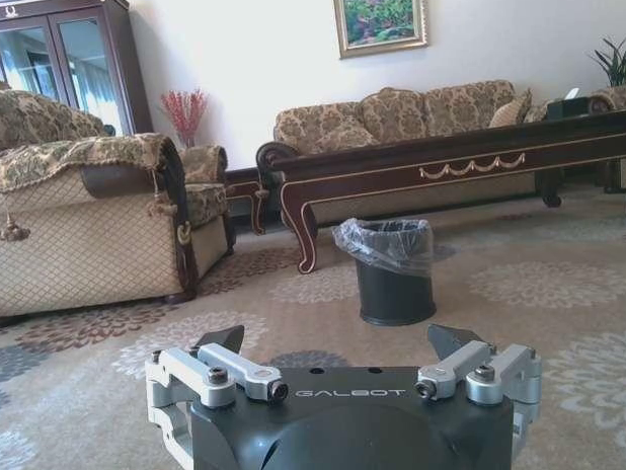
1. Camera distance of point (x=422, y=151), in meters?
1.70
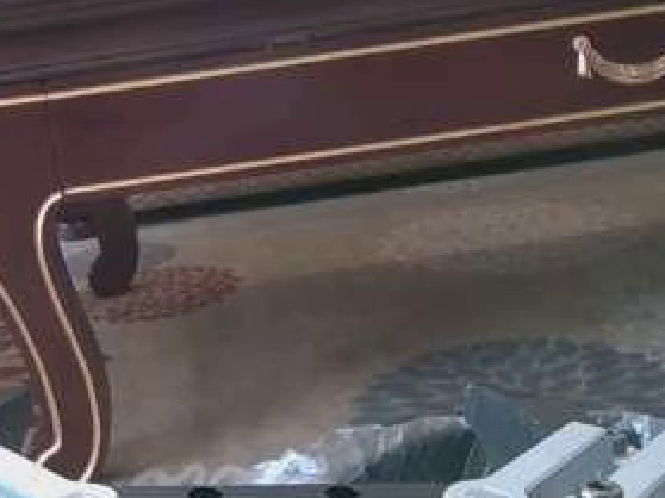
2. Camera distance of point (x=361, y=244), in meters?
1.76
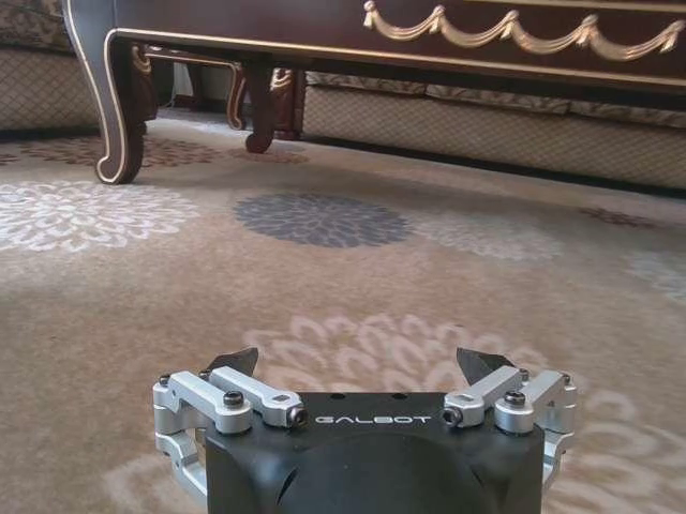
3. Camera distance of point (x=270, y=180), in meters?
1.15
